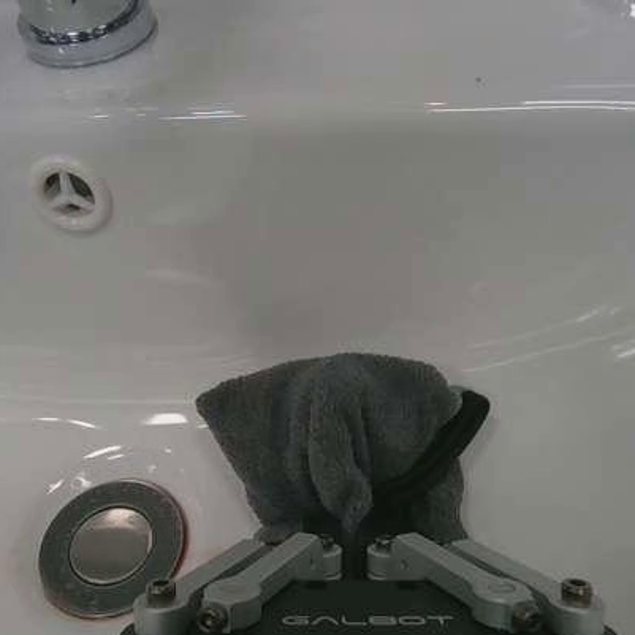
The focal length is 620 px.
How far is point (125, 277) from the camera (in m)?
0.227
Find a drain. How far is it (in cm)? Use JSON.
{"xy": [72, 193], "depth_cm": 20.8}
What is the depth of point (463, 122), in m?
0.189
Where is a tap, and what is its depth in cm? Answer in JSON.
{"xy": [67, 32], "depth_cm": 20.8}
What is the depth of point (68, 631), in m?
0.231
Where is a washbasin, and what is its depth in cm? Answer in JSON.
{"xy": [279, 173], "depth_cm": 20.0}
